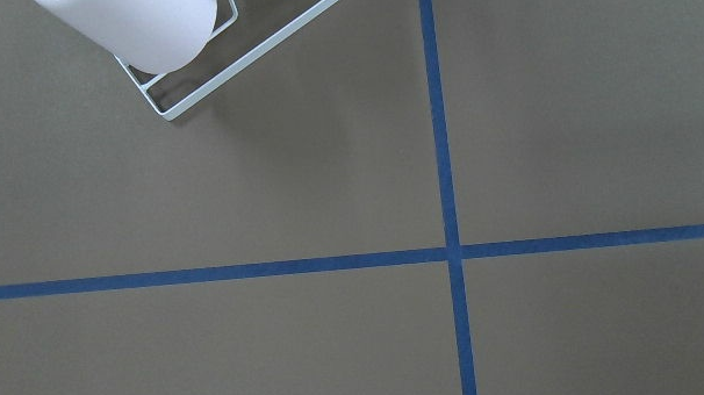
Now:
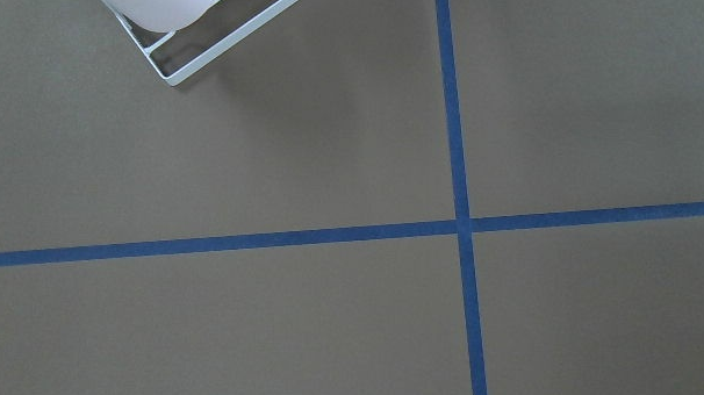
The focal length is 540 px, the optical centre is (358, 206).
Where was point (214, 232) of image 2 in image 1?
[210, 263]
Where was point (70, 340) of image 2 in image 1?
[71, 371]
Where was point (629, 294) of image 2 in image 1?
[617, 317]
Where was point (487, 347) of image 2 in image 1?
[479, 372]
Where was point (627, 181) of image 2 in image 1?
[613, 207]
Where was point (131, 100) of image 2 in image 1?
[129, 135]
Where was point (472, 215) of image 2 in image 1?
[462, 242]
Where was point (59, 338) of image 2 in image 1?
[61, 369]
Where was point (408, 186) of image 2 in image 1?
[399, 215]
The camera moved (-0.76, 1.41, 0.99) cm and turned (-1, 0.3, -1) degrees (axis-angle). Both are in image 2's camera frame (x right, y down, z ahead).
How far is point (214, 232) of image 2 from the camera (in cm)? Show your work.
Match in image 1: (210, 263)
Lens distortion: small
Corrected for the turn = (210, 263) rotated by (1, -0.3, 1) degrees = (206, 251)
Shift in y = 251 - 232 = 19 px
Pixels from centre = 251 - 206 = 45 px
Depth = (focal length * move down - pixels from centre * move ahead) / shift = (540 * 1.41 - 45 * 0.99) / 19 = (761.4 - 44.55) / 19 = 716.85 / 19 = 37.7 cm
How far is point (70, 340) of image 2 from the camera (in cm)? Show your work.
Match in image 1: (71, 371)
Lens distortion: small
Corrected for the turn = (71, 371) rotated by (1, -0.3, 1) degrees = (66, 356)
Shift in y = 356 - 340 = 16 px
Pixels from centre = 356 - 206 = 150 px
Depth = (focal length * move down - pixels from centre * move ahead) / shift = (540 * 1.41 - 150 * 0.99) / 16 = (761.4 - 148.5) / 16 = 612.9 / 16 = 38.3 cm
